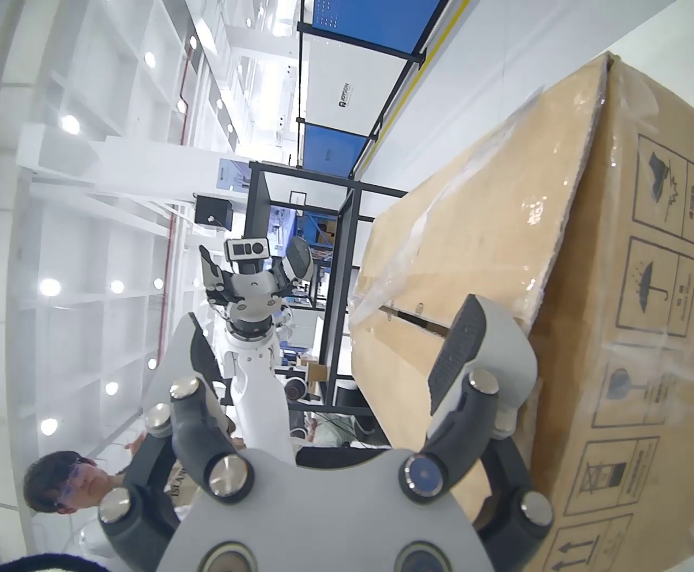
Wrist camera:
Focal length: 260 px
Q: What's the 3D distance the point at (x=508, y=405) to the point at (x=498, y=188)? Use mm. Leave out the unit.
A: 99
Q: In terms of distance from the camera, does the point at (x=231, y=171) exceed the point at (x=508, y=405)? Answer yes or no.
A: yes
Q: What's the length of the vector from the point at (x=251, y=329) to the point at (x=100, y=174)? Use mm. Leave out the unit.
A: 4258
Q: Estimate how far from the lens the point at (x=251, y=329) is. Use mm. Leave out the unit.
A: 369
